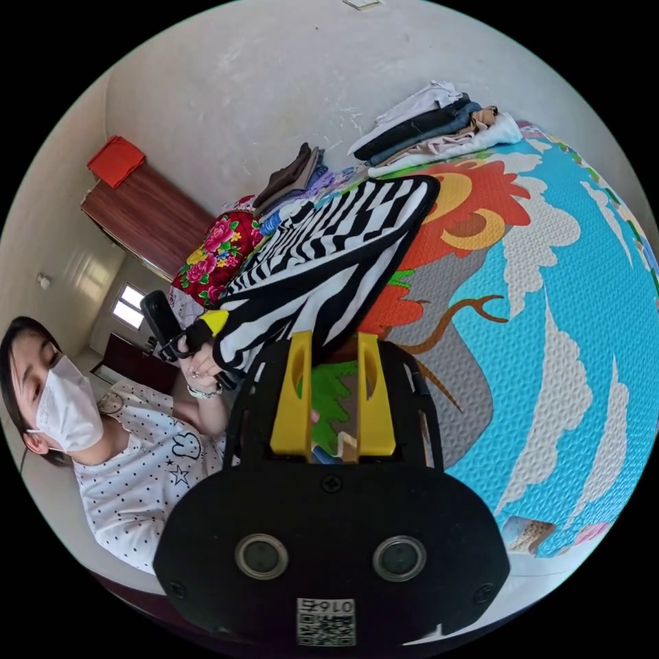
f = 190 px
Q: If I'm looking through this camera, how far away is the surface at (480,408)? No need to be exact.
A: roughly 14 centimeters
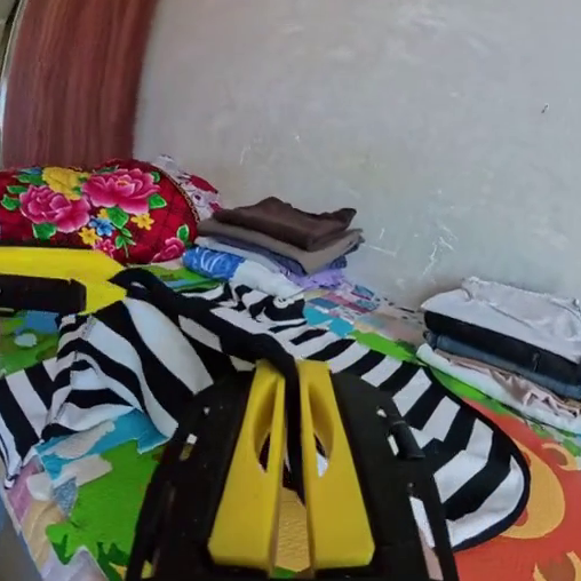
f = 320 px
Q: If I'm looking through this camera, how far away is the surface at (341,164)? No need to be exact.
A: roughly 130 centimeters
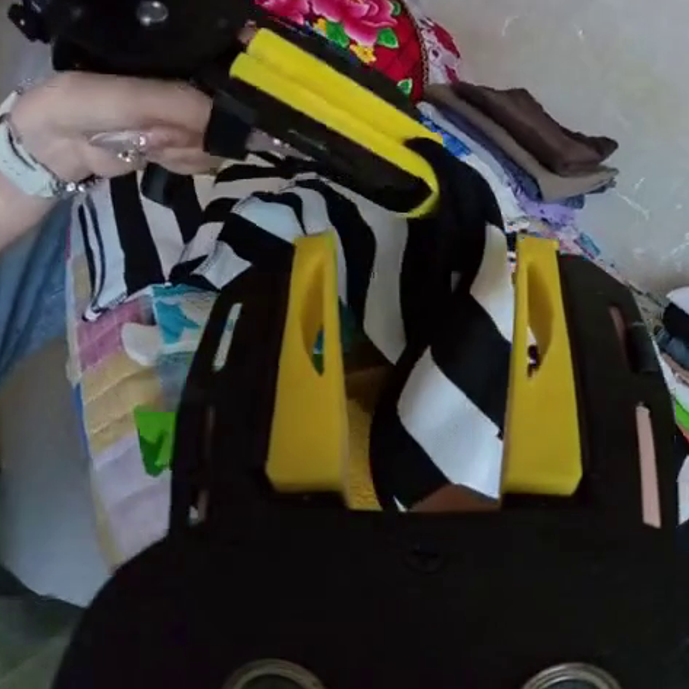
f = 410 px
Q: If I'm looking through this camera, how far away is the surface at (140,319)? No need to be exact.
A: roughly 39 centimeters
